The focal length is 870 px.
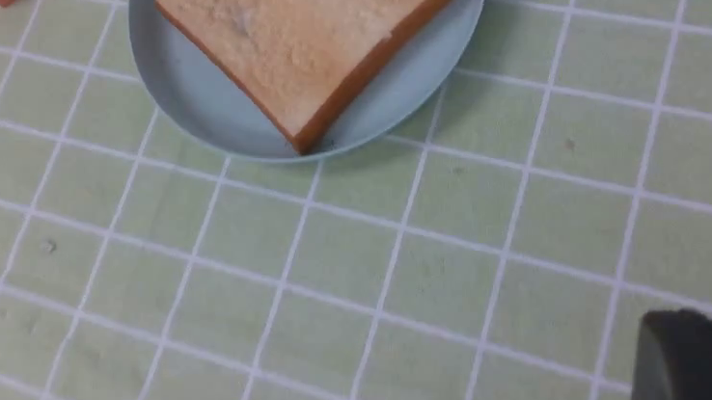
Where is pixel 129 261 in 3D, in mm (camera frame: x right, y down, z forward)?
(-111, 30, 434)

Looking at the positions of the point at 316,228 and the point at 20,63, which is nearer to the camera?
the point at 316,228

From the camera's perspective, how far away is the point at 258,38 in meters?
0.426

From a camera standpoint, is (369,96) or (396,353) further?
(369,96)

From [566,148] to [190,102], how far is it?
18.9cm

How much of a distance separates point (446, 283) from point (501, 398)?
2.12 inches

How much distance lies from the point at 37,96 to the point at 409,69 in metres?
0.208

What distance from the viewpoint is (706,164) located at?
37.0 centimetres

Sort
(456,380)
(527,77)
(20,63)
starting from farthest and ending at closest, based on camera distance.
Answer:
(20,63), (527,77), (456,380)

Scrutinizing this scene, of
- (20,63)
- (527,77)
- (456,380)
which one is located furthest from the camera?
(20,63)

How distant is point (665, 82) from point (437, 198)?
113mm

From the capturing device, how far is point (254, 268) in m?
0.415

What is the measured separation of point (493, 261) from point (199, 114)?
0.546 feet

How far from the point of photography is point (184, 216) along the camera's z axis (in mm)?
432

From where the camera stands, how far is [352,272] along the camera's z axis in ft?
1.314

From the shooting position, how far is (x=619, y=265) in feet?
1.209

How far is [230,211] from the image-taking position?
16.78 inches

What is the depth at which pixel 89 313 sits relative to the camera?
0.432 meters

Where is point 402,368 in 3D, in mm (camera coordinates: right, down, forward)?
(20, 73, 382)

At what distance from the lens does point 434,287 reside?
1.273 feet

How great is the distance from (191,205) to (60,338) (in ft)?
0.295

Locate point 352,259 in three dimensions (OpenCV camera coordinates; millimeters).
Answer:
(-2, 27, 402)
